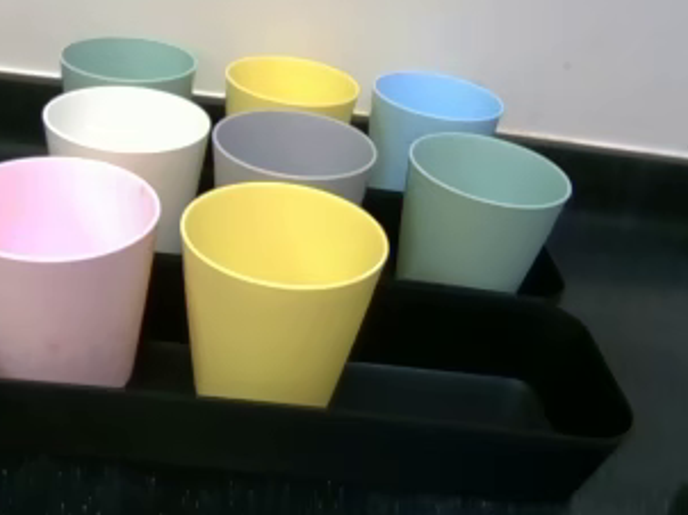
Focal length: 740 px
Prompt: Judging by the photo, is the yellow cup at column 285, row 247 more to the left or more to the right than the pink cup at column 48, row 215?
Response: right

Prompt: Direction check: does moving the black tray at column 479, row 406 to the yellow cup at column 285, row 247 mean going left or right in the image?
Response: left

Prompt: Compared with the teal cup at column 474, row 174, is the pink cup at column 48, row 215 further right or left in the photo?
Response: left

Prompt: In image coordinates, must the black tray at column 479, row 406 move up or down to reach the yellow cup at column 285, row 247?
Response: up

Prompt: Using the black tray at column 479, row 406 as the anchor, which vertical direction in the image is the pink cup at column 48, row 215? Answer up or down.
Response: up

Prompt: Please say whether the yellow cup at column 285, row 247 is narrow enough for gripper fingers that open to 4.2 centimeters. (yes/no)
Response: no

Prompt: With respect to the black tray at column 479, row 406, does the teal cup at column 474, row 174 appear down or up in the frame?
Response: up

